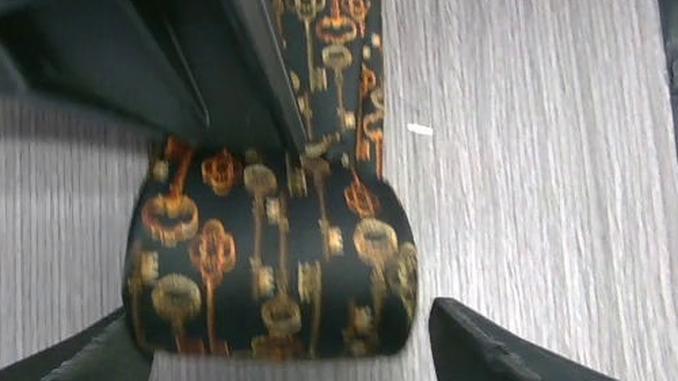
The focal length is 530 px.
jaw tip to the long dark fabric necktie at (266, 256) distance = 2.5 centimeters.
